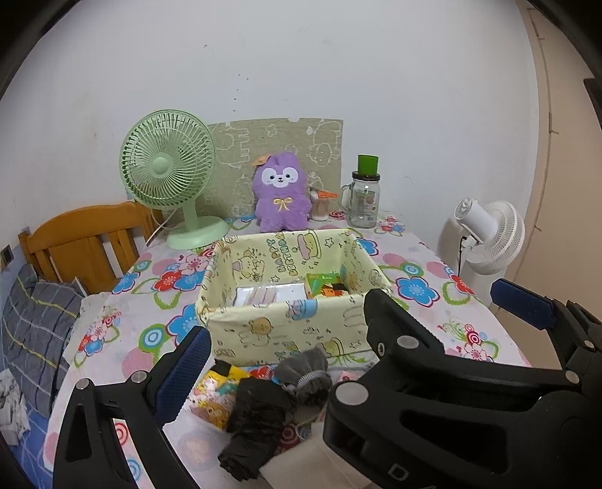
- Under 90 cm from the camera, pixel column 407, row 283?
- Yes
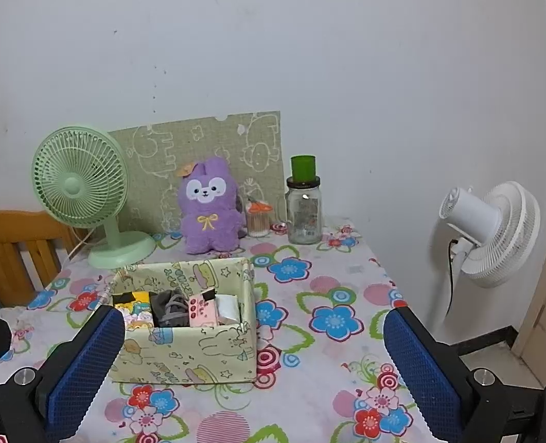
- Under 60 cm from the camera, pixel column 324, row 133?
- No
